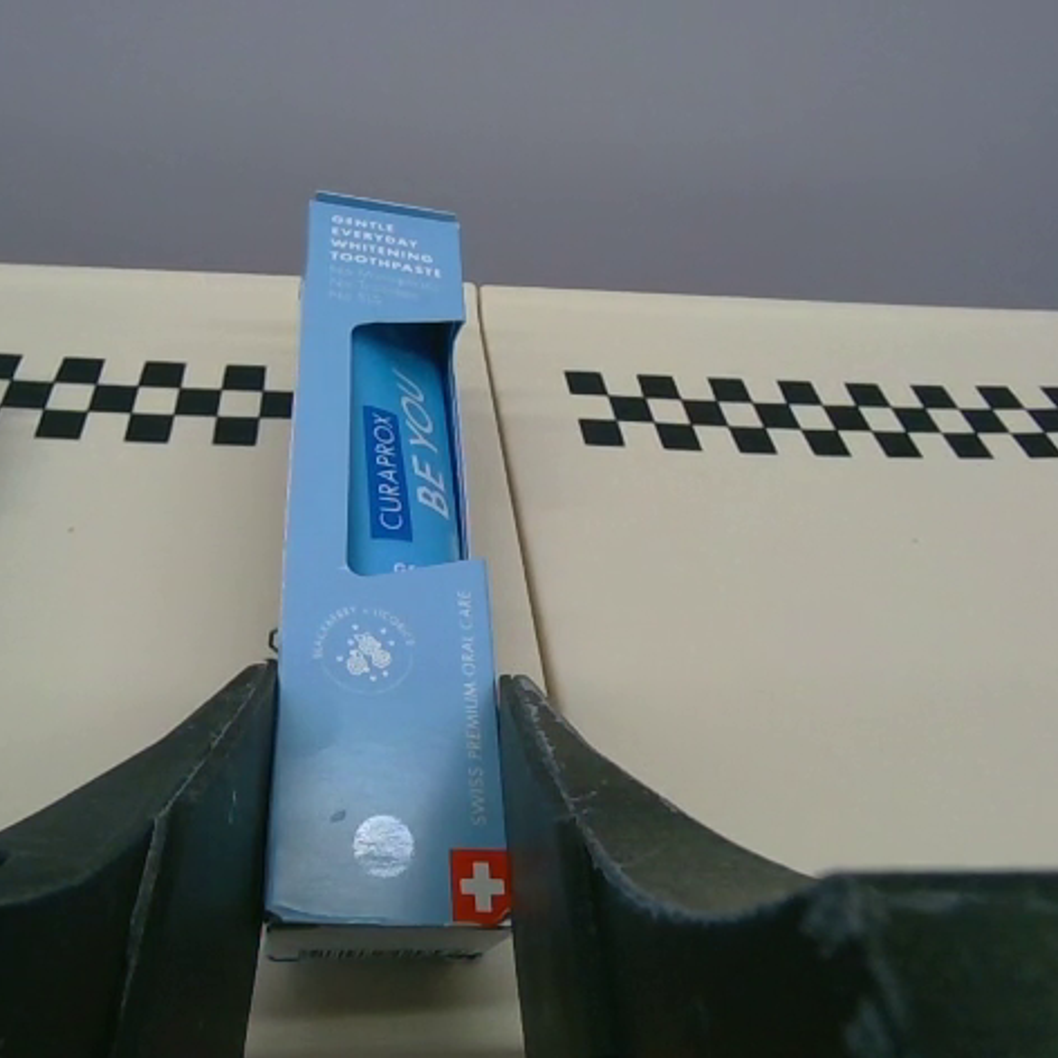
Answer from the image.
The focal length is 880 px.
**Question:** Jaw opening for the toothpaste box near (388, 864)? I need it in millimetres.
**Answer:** Approximately 34mm.

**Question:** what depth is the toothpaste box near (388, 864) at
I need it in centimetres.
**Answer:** About 12.2cm.

